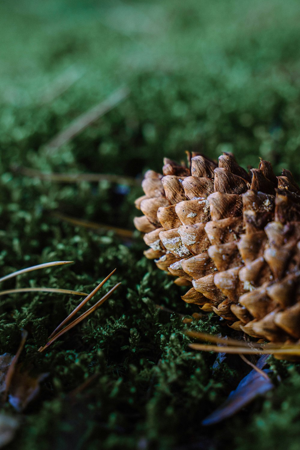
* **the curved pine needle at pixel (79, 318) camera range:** 108 mm
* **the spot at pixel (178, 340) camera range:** 98 mm
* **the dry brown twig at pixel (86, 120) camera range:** 187 mm
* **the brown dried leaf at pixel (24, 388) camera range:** 90 mm
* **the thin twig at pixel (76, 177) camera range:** 161 mm
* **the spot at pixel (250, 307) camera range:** 88 mm
